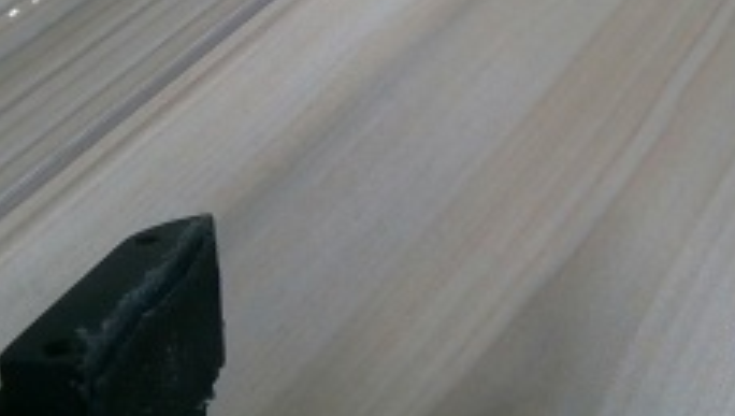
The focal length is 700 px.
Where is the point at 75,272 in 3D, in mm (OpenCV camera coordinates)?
(-57, 13, 142)

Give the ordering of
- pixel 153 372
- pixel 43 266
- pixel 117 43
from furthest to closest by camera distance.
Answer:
pixel 117 43 → pixel 43 266 → pixel 153 372

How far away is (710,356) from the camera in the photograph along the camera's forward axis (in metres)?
0.145

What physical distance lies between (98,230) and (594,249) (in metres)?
0.106

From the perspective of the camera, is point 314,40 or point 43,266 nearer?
point 43,266

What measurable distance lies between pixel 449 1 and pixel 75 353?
138 mm

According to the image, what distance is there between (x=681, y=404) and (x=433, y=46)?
0.327 feet

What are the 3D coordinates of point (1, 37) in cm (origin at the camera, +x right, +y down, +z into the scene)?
(-8.2, -3.8, 16.3)

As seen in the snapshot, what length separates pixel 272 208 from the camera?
15.1 centimetres

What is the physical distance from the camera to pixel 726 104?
0.568ft

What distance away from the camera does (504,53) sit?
173 mm

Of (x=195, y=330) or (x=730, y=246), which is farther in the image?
(x=730, y=246)

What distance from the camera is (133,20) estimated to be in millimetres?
167

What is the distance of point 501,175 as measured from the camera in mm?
159

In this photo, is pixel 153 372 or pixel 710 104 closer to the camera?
pixel 153 372

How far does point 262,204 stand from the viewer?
0.495 feet

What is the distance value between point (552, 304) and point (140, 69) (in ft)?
0.347

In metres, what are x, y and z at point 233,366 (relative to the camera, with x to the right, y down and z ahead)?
(-0.026, 0.030, 0.136)

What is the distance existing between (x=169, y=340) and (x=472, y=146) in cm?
9.7

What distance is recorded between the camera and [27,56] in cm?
16.1

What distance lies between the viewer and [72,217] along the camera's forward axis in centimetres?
14.6

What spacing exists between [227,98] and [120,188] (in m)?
0.031

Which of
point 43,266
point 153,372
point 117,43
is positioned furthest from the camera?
point 117,43
